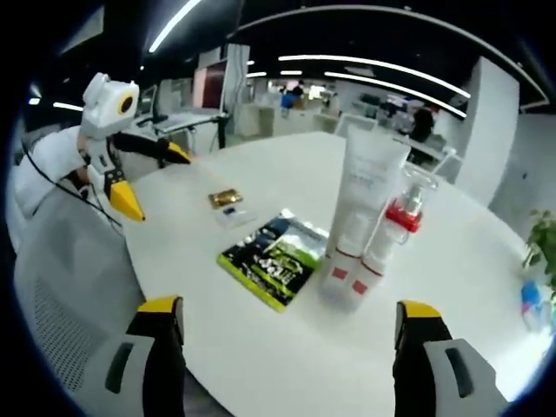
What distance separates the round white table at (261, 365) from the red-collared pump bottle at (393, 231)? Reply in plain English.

The straight-line distance between the round white table at (261, 365) and the red-collared pump bottle at (393, 231) is 18.3 cm.

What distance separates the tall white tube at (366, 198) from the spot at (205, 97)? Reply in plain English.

The straight-line distance between the tall white tube at (366, 198) and the spot at (205, 97) is 84.2 cm.

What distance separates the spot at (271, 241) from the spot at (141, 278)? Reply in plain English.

The straight-line distance between the spot at (271, 241) and the spot at (141, 278) is 21.7 cm.

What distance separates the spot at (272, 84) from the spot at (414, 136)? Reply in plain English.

The straight-line distance between the spot at (272, 84) and the spot at (414, 136) is 360.7 cm.

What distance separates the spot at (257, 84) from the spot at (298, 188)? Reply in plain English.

The straight-line distance between the spot at (257, 84) and the spot at (298, 188) is 485.4 cm.

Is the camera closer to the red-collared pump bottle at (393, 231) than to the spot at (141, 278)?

Yes

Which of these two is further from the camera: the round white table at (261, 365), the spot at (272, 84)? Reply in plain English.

Between the round white table at (261, 365) and the spot at (272, 84), the object deeper in the scene is the spot at (272, 84).

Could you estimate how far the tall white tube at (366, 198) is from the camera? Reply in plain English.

Along the camera's viewing axis, the tall white tube at (366, 198) is 16.4 cm out.

